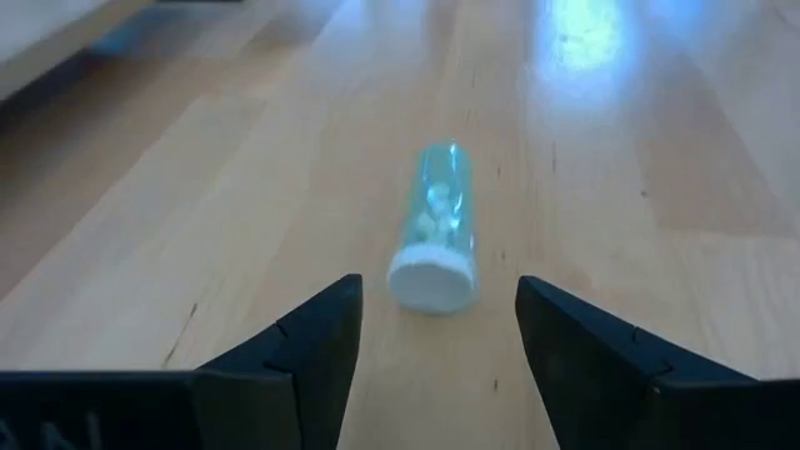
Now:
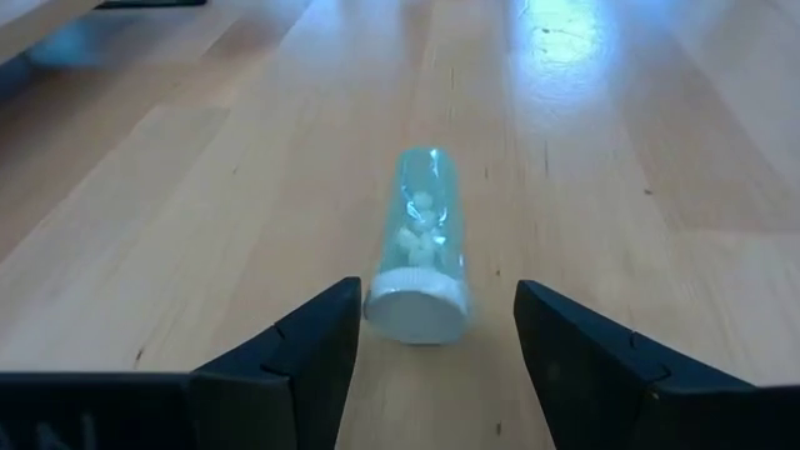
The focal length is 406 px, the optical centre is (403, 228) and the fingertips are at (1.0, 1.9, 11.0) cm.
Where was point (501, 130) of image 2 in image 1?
[515, 132]
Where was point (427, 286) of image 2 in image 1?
[442, 260]
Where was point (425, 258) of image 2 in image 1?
[440, 238]
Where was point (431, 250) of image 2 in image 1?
[446, 232]
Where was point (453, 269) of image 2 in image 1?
[464, 249]
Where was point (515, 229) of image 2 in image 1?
[521, 221]
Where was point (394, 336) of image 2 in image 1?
[409, 303]
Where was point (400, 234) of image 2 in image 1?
[419, 218]
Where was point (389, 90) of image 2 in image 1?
[413, 89]
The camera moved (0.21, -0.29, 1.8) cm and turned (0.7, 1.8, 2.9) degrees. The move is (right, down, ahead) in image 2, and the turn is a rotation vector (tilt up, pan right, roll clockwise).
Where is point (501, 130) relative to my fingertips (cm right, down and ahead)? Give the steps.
Match in image 1: (515, 132)
Lens distortion: small
Without the rotation = (515, 132) rotated by (-0.7, -1.8, -2.9) degrees = (496, 133)
Disparity in x = 496 - 501 = -5 px, too small to triangulate
Depth by eye ≈ 18.0 cm
Right of the camera = (x - centre x) × depth / focal length = (501 - 403) × 18.0 / 406 = 4.3 cm
Down from the camera = (y - centre y) × depth / focal length = (130 - 228) × 18.0 / 406 = -4.3 cm
From the fingertips = (right, down, depth) - fingertips = (4.3, -4.3, 18.0) - (1.0, 1.9, 11.0) = (3.3, -6.2, 7.0) cm
If I closed now, would that point be between the fingertips? no
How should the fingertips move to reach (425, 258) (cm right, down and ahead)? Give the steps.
Match in image 1: (440, 238)
Lens distortion: small, but the shift is too small to rely on once the turn is undone
Depth by eye ≈ 10.7 cm
Right of the camera = (x - centre x) × depth / focal length = (425 - 403) × 10.7 / 406 = 0.6 cm
Down from the camera = (y - centre y) × depth / focal length = (258 - 228) × 10.7 / 406 = 0.8 cm
From the fingertips = (right, down, depth) - fingertips = (0.6, 0.8, 10.7) - (1.0, 1.9, 11.0) = (-0.4, -1.1, -0.3) cm
If I closed now, would that point be between the fingertips? maybe
